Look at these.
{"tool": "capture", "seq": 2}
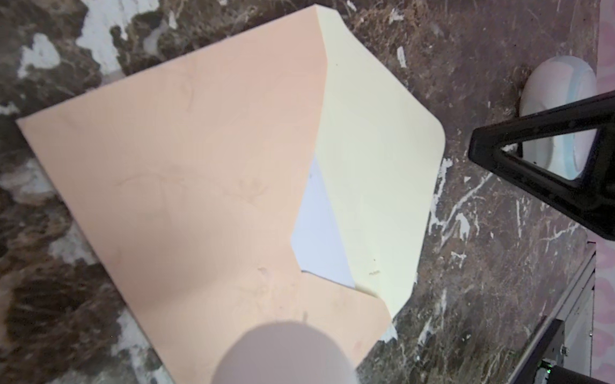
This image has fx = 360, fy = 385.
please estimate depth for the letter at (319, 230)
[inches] It's roughly 6.5 in from the lens.
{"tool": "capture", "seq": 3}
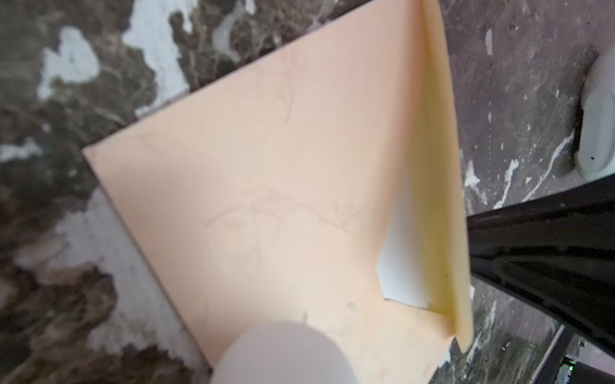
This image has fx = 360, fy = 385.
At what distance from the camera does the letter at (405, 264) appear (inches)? About 5.6 in from the camera.
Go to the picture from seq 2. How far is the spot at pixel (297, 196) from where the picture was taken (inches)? 6.1 in, roughly.
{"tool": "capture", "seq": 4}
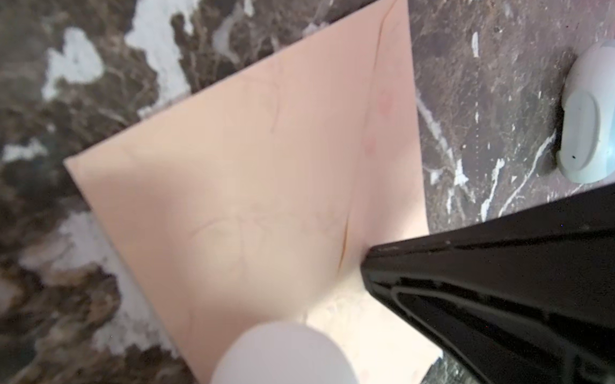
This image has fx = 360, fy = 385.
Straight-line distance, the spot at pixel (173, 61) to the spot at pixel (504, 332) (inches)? About 4.4 in, straight-line.
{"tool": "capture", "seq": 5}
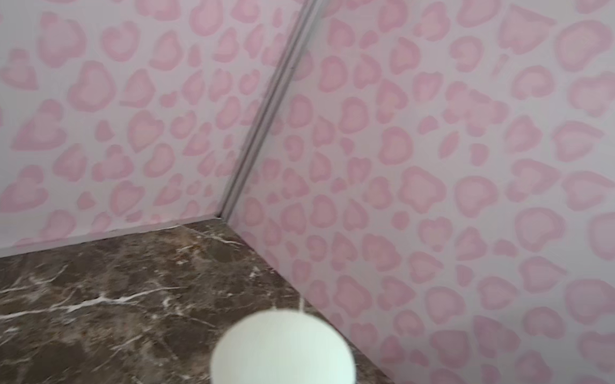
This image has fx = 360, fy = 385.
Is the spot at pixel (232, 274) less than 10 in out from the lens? No
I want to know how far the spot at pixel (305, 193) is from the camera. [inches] Somewhere near 33.3 in.
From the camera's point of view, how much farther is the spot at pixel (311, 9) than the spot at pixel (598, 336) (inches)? It's 6.6 in deeper.
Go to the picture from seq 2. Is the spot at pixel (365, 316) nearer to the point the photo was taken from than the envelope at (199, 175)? No
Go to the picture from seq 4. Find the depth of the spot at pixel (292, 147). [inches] It's 3.8 in away.
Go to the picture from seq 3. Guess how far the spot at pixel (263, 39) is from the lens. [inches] Looks like 3.4 in.
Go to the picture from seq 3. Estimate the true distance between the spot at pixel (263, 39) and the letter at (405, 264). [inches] Around 3.7 in, point to point.
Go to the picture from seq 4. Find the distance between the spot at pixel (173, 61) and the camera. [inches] Maybe 2.8 in.
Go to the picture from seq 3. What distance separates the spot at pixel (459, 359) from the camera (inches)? I'd say 8.4 in.
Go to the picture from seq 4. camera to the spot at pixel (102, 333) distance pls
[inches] That's 2.7 in.
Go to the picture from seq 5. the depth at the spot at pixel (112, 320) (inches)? It's roughly 19.1 in from the lens.
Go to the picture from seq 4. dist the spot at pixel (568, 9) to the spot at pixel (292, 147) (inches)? 11.4 in
